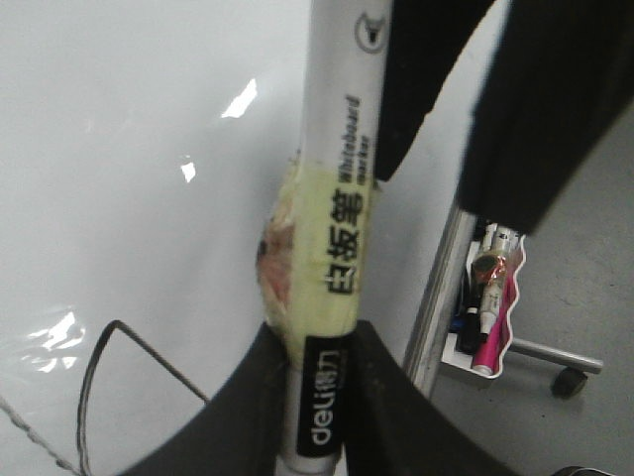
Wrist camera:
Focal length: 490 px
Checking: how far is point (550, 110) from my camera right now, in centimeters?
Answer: 7.9 centimetres
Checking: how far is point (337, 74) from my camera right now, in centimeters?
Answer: 8.3 centimetres
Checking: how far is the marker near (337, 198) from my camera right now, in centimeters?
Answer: 8.7 centimetres
